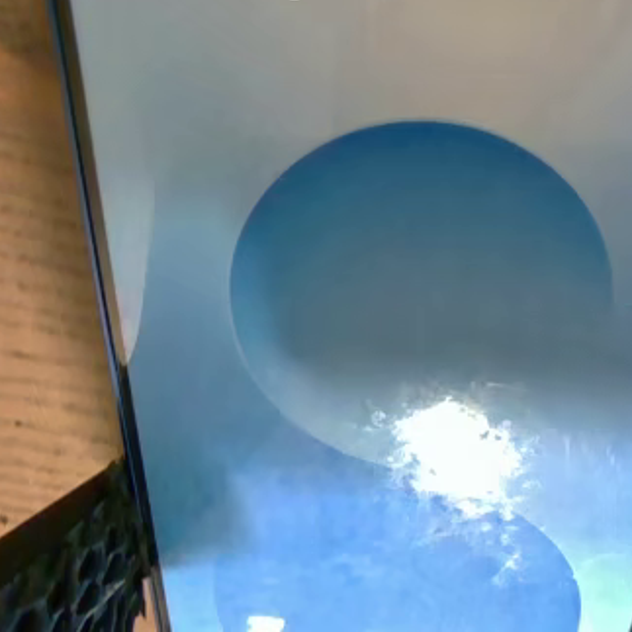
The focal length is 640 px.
Need depth of the phone at (441, 135) from the camera. Report lengths in centimetres. Digits only. Answer: 7.0
State the lateral offset of the phone at (441, 135) with respect to the gripper tips. Report lengths in centimetres. Answer: right 0.4
Before grasping, in my camera's picture, do I need to go up or down to point straight at the phone at (441, 135)? Answer: up
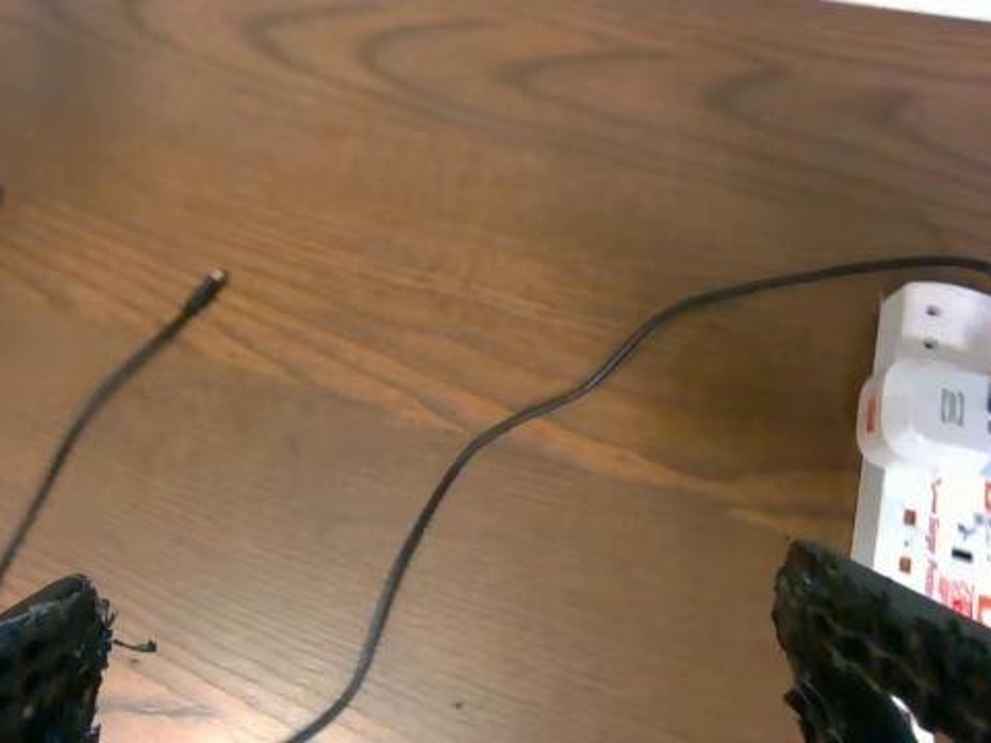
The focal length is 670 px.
Need depth of the power strip at (940, 525) from the camera. Report lengths in centimetres. Digits only. Answer: 30.4
State the lateral offset of the power strip at (940, 525) with respect to the gripper tips. Report lengths in centimetres. Answer: right 23.9
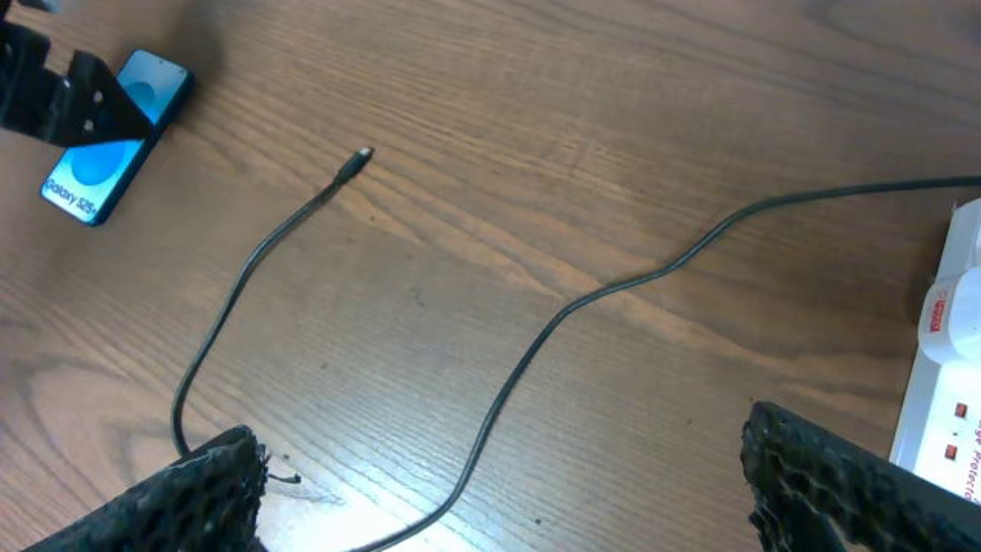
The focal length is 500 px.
Need depth of the white power strip at (938, 430) from the camera. Report lengths in centimetres. Digits only. Answer: 25.3
State the lateral offset of the white power strip at (938, 430) with respect to the gripper tips. Report lengths in centimetres. Answer: right 23.1
